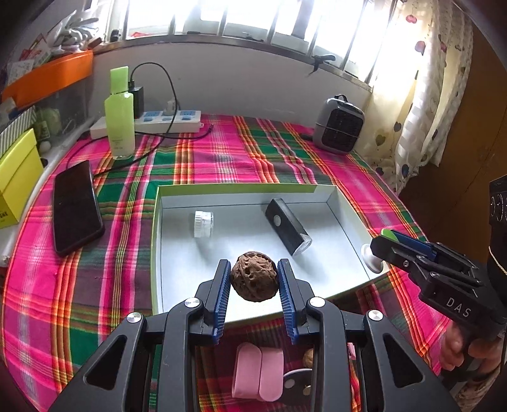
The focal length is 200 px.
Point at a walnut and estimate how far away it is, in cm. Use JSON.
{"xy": [254, 280], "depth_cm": 10.5}
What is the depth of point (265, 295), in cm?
10.7
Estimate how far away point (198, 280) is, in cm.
17.0
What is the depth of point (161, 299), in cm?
14.2
